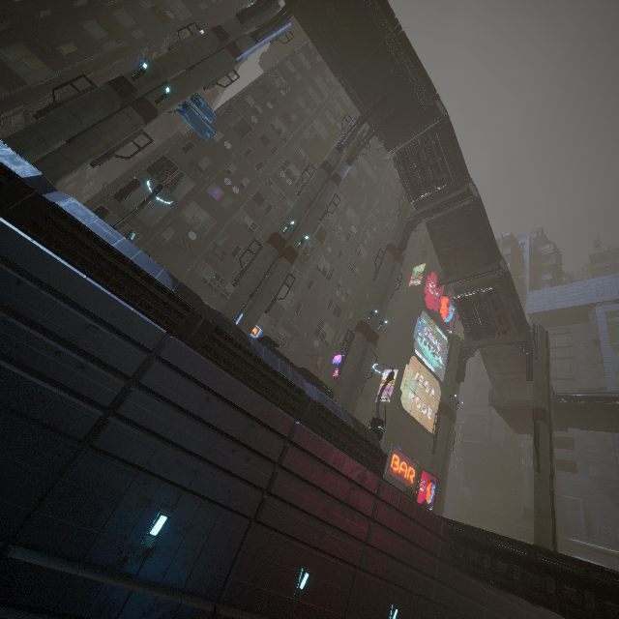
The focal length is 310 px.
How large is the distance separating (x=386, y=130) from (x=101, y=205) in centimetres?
2343

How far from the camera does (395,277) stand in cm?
2731

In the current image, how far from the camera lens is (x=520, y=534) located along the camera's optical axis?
117 feet

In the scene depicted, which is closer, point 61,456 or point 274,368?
point 61,456

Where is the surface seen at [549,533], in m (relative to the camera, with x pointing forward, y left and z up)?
(19.12, -14.85, -13.84)

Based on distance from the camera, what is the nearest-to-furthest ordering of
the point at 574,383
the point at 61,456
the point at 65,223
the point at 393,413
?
the point at 61,456
the point at 65,223
the point at 393,413
the point at 574,383

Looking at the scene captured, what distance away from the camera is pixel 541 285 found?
70.1 meters

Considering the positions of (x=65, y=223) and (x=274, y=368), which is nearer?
(x=65, y=223)

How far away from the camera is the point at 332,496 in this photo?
12953 millimetres

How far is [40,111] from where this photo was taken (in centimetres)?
1292

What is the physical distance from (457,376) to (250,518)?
26.1 metres

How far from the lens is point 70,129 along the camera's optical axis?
13.3m

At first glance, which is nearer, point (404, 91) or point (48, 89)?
point (48, 89)

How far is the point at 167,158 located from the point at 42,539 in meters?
21.8

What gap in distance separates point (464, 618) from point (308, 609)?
12.2m

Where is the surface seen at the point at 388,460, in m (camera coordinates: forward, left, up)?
(30.75, -7.83, -15.04)

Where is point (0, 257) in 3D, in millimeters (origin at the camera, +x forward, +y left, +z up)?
(7836, 7824, 1310)

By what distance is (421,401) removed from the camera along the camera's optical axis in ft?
119

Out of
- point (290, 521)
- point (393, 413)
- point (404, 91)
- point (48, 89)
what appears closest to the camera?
point (290, 521)

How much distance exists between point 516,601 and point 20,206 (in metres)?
34.1

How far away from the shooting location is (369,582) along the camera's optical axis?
13523 mm

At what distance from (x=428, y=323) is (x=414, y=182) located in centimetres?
2027

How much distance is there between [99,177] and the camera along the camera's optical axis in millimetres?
37281
